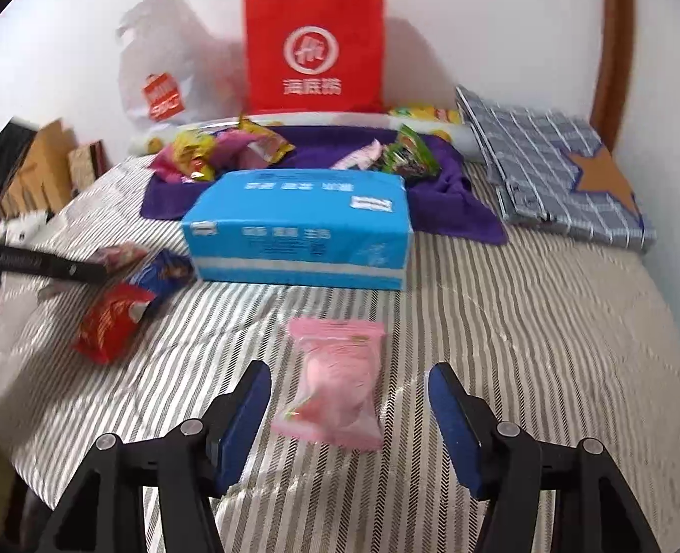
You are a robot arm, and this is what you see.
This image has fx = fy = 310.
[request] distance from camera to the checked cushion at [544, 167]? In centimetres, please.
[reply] Roughly 33.6 centimetres.
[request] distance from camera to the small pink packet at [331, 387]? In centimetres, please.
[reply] Roughly 15.8 centimetres.
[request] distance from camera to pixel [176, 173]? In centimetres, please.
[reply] Roughly 29.6 centimetres.
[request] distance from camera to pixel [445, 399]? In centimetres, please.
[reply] Roughly 9.3 centimetres.
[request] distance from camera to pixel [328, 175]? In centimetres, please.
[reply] Roughly 22.8 centimetres.
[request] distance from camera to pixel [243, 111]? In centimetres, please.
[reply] Roughly 51.0 centimetres.
